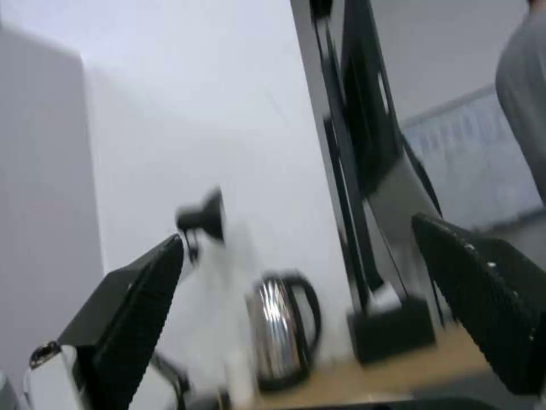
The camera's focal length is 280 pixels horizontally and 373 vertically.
<question>distance from camera to the spot at pixel (x=242, y=128)? [millimeters]</question>
<answer>985</answer>
<question>When you look at this picture and think about how far things are from the camera, which would you say is nearer, the spot at pixel (x=400, y=76) or the spot at pixel (x=210, y=102)?</question>
<answer>spot at pixel (x=210, y=102)</answer>
<question>From the camera, how far is the spot at pixel (x=198, y=320)? [millimeters]</question>
<answer>929</answer>
